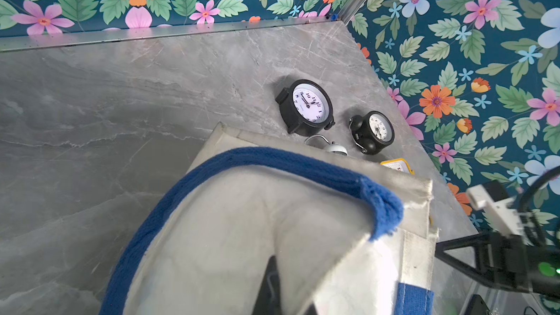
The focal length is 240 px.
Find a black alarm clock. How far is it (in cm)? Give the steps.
Pixel: (303, 101)
Edge pixels: (295, 81), (316, 134)
Apparent span = √((316 − 295)² + (134 − 81)²) = 57 px
Physical span ≈ 10.8 cm
Depth = focal length × physical span / apparent span = 240 × 10.8 / 57 = 45.5 cm
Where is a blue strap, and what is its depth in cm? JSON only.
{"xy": [365, 188], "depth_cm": 10.6}
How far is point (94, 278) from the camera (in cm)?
26.1
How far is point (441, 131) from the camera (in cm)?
66.2
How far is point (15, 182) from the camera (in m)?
0.264
